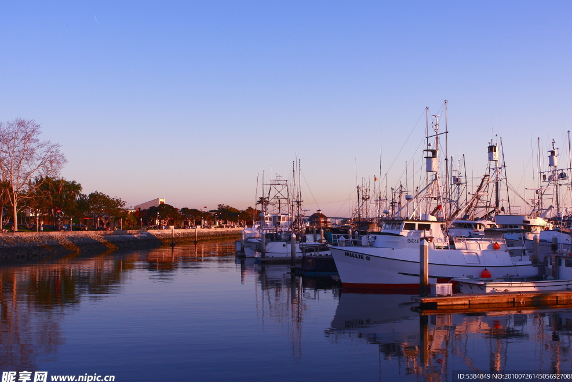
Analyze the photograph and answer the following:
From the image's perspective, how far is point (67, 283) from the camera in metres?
37.2

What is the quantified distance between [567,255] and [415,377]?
21.5 metres

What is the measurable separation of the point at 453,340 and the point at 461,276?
13.9m

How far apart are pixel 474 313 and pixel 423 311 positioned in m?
2.53

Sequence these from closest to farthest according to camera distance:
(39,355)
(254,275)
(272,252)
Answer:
(39,355) → (254,275) → (272,252)

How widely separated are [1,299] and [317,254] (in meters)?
28.8

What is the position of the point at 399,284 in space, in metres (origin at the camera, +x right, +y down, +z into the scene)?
(7.32, 6.05, 33.16)

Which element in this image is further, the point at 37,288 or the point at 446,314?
the point at 37,288

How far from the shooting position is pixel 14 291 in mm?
32716

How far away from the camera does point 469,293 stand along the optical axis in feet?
96.5

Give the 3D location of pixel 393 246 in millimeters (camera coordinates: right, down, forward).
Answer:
(7145, 3690, 34089)

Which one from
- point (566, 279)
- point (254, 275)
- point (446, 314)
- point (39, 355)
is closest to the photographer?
point (39, 355)

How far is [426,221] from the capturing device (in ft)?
115

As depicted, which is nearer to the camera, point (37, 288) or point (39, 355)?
point (39, 355)

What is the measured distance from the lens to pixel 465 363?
17490 mm

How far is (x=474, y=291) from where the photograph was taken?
29.8 m

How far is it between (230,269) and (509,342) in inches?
1315

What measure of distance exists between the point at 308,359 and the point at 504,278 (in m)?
20.6

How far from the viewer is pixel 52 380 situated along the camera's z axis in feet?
50.2

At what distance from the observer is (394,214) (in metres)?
40.4

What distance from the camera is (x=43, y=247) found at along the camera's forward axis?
68782 mm

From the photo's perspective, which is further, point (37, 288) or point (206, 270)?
point (206, 270)

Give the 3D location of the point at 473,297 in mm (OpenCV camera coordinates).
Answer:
(9686, 5502, 26514)
